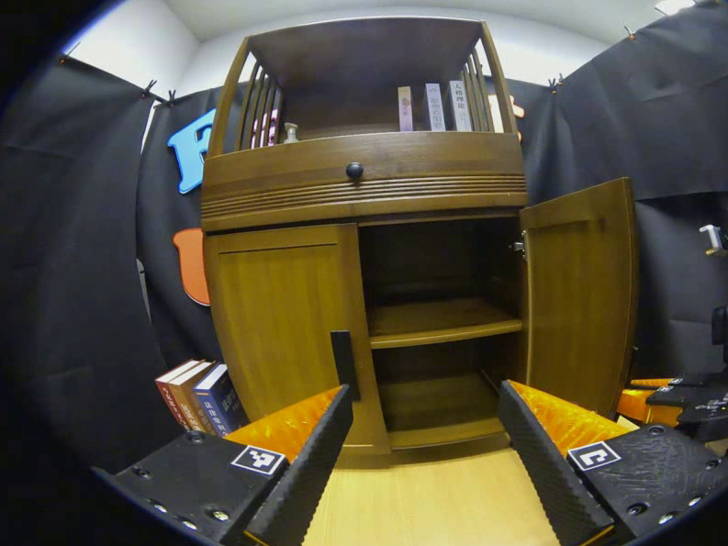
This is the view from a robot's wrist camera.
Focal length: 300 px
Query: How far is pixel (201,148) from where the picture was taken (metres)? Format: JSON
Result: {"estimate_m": 0.847}
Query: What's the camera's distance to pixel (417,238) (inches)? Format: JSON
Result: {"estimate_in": 28.7}
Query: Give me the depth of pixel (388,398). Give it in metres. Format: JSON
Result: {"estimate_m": 0.704}
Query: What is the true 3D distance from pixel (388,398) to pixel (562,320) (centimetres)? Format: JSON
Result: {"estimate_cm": 52.9}
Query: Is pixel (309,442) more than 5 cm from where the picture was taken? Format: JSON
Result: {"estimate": true}
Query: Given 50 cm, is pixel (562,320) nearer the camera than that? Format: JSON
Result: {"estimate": true}
